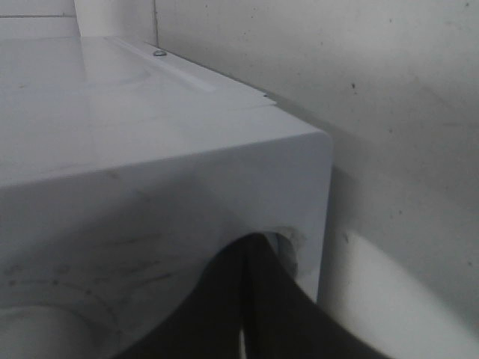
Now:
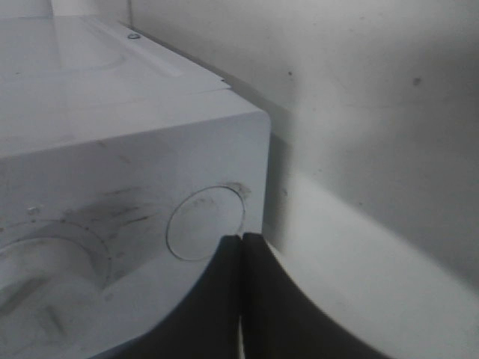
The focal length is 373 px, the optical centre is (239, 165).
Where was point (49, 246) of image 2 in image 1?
[33, 320]
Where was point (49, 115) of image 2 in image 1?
[46, 136]
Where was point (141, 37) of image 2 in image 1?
[167, 54]
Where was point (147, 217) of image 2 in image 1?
[171, 274]
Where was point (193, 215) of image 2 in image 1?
hidden
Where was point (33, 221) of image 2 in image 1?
[12, 283]
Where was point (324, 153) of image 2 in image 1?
[407, 189]
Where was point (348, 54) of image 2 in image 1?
[450, 54]
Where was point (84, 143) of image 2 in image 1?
[87, 173]
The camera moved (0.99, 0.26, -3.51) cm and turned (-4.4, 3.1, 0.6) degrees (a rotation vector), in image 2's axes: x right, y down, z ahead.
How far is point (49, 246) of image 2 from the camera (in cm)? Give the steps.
Same point in image 1: (33, 320)
Lens distortion: small
Corrected for the turn = (33, 320) rotated by (4.4, -3.1, -0.6) degrees = (14, 294)
Disparity in y = 294 - 246 = 48 px
Pixels from centre = 294 - 165 = 129 px
Depth = (focal length * move down - pixels from centre * move ahead) / disparity = (373 * 0.26 - 129 * (-3.51)) / 48 = (96.98 - (-452.79)) / 48 = 549.77 / 48 = 11.5 cm
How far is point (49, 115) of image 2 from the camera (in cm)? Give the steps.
Same point in image 1: (46, 136)
Lens distortion: small
Corrected for the turn = (46, 136) rotated by (4.4, -3.1, -0.6) degrees = (17, 108)
Disparity in x = 17 - 49 = -32 px
Pixels from centre = 17 - 239 = -222 px
Depth = (focal length * move right - pixels from centre * move ahead) / disparity = (373 * 0.99 - (-222) * (-3.51)) / (-32) = (369.27 - 779.22) / (-32) = -409.95 / (-32) = 12.8 cm
